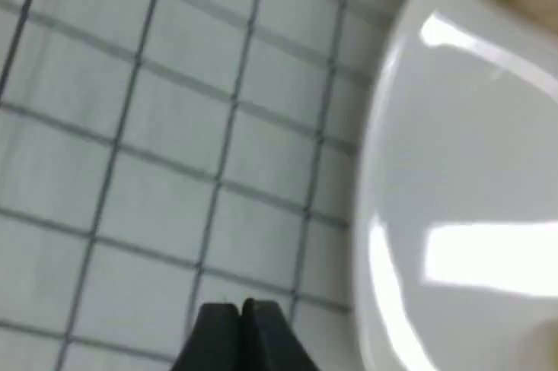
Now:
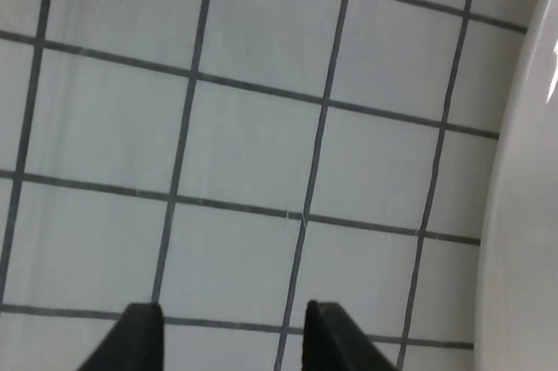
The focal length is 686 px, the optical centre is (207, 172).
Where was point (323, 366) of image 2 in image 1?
on the gripper
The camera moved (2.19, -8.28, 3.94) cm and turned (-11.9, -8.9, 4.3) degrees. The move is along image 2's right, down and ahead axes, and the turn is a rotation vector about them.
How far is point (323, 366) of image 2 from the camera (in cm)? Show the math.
Same point in image 1: it moves with the camera, so can't triangulate
Depth by eye ≈ 10.0 cm
